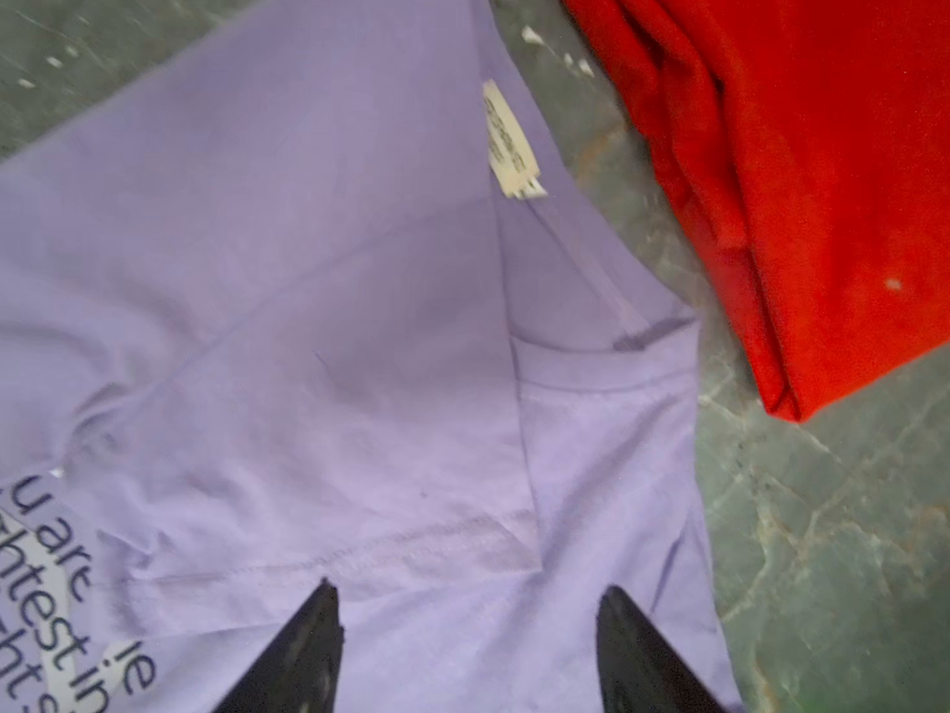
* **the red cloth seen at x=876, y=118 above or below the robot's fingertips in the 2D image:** above
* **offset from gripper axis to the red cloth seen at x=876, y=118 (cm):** right by 15; up by 9
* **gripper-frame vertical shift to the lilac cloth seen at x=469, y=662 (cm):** down by 10
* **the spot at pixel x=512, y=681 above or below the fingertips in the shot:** below
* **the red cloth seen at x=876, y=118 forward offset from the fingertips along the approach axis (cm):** 11
